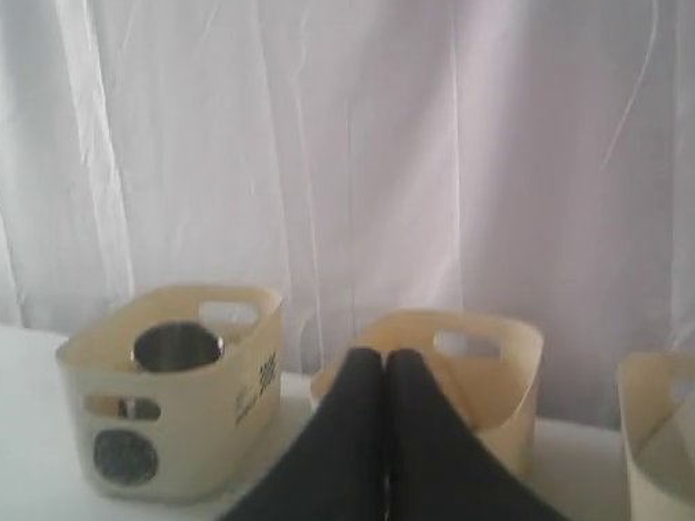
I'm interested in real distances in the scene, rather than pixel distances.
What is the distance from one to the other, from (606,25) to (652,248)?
0.846ft

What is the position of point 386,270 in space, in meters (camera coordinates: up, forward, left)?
(-0.014, 0.924, -0.053)

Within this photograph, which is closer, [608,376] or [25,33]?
[608,376]

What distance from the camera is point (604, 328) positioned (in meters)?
0.82

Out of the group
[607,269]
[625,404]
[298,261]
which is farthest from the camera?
[298,261]

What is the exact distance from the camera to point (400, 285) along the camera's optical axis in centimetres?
92.0

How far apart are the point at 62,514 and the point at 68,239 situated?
1.822ft

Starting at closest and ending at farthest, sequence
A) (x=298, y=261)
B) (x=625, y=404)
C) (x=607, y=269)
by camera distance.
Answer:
(x=625, y=404)
(x=607, y=269)
(x=298, y=261)

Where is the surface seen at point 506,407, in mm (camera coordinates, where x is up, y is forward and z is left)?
(-161, 758, -175)

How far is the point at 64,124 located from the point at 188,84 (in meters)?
0.24

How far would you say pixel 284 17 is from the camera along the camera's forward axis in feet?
2.85

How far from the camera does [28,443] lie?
2.677 ft

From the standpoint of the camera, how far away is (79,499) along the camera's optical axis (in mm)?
716

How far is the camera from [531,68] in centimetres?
76.3

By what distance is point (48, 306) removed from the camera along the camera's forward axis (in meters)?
1.20

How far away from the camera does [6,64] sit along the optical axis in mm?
1077

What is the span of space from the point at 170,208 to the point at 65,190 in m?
0.20

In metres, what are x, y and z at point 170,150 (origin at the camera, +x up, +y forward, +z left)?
(0.162, 1.006, 0.261)

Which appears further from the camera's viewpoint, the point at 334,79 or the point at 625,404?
the point at 334,79

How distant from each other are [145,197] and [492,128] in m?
0.55

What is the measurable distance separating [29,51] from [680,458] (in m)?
1.02

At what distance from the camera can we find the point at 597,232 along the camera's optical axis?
78.6 centimetres

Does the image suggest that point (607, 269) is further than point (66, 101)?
No
